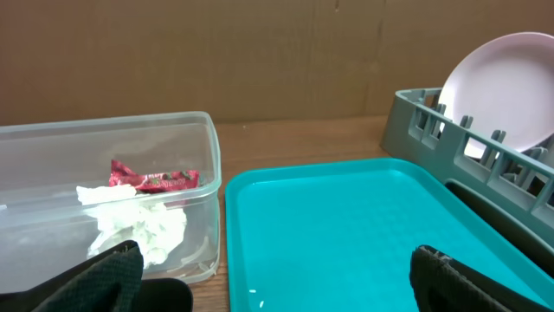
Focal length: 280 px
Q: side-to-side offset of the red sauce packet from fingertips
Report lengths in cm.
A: Approximately 15.2cm left.
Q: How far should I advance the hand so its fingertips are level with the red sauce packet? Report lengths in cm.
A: Close to 22.2cm.
